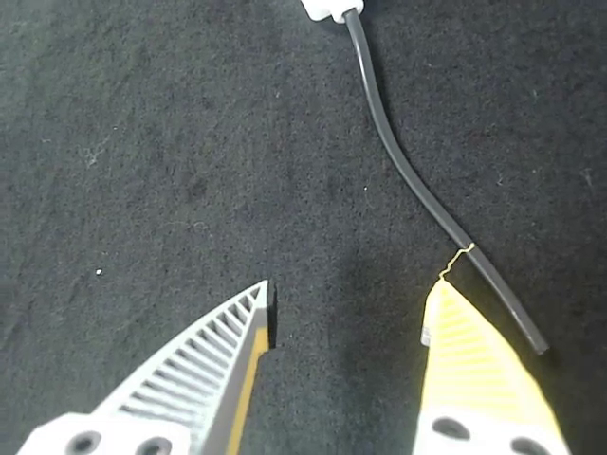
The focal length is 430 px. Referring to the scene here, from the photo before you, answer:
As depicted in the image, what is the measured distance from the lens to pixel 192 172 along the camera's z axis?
0.182 metres

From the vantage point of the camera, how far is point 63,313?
0.189m

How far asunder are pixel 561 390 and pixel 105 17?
0.245 meters

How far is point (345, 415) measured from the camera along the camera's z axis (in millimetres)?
144

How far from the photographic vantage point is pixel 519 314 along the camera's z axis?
0.132 m

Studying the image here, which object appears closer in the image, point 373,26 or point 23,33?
point 373,26

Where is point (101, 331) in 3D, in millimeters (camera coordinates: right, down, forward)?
(-80, 45, 181)

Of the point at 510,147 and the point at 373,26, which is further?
the point at 373,26

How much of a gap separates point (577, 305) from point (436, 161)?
0.062 m

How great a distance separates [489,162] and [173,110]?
131mm

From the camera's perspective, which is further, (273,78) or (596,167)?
(273,78)

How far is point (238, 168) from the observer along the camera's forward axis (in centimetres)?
17.5

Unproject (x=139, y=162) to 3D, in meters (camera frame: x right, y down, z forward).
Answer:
(-0.068, -0.027, 0.192)

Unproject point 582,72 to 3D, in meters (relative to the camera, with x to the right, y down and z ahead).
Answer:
(0.095, -0.049, 0.142)

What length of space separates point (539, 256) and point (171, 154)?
5.72 inches

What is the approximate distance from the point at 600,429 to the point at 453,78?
11.9cm

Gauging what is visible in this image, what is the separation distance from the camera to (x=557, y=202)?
0.136m

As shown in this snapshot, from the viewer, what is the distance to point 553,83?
0.472 feet

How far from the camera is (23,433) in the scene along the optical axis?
0.183 meters

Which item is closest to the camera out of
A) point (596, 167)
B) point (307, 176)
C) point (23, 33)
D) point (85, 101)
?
point (596, 167)

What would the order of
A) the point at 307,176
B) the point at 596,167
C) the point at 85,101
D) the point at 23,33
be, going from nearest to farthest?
the point at 596,167 < the point at 307,176 < the point at 85,101 < the point at 23,33

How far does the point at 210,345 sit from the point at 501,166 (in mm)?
109

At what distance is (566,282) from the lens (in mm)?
131
